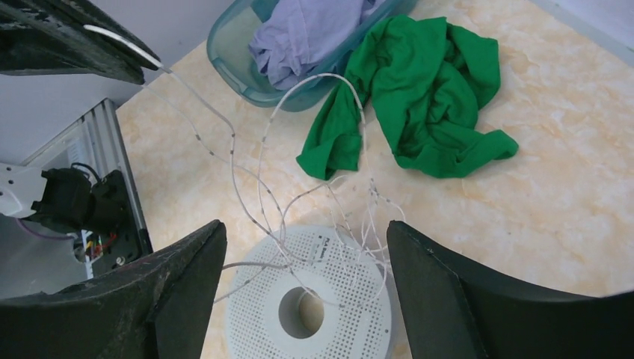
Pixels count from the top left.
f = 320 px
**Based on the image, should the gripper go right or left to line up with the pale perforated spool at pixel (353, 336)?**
right

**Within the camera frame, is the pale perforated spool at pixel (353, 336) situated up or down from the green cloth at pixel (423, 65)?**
down

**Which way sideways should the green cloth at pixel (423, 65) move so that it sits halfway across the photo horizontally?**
left

